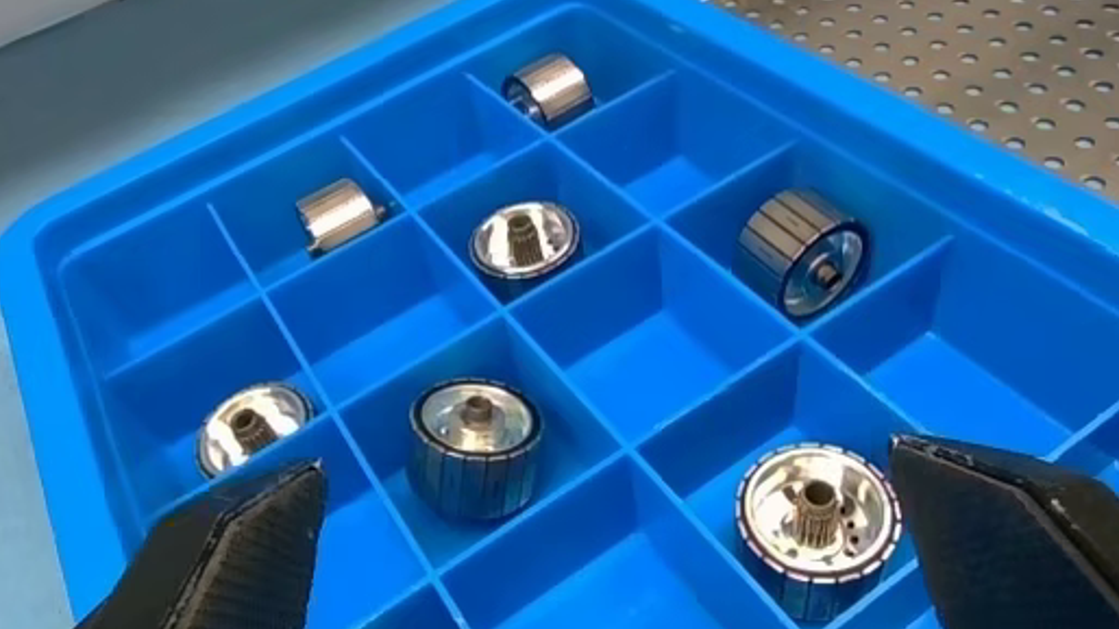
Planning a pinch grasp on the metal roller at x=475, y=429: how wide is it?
~3.2 cm.
